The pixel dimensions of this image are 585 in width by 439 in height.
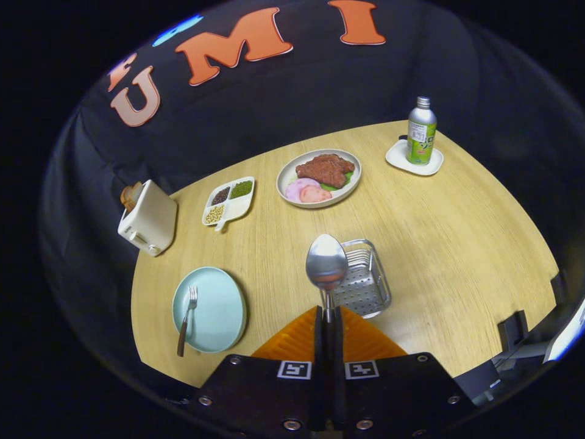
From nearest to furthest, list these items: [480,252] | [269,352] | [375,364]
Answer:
1. [375,364]
2. [269,352]
3. [480,252]

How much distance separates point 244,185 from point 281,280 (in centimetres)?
35.4

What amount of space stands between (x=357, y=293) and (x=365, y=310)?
0.034 metres

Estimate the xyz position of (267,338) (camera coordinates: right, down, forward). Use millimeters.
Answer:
(-54, 230, 282)

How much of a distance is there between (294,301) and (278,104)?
0.657 metres

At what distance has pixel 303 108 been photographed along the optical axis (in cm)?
58.2

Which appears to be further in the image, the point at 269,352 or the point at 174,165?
the point at 174,165

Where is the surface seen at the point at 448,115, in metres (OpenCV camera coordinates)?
(0.564, -0.481, 0.487)

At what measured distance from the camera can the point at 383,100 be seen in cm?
52.2

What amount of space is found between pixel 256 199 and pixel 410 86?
67.2 centimetres

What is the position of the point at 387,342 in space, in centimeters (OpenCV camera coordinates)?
(4.7, 7.5, 7.7)

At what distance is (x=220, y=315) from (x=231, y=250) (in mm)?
170

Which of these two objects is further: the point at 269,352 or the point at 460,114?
the point at 460,114

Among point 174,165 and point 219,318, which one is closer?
point 219,318

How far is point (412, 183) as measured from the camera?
1.260 feet

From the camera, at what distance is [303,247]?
0.377 m

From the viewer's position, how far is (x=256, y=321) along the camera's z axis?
31.2 cm

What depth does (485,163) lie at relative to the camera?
1.812 ft

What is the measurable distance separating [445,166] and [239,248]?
551mm

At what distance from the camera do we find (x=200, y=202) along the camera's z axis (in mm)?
651

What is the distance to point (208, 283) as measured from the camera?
0.391 metres

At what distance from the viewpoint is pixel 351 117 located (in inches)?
23.74

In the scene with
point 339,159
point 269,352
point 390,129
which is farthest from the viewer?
point 390,129
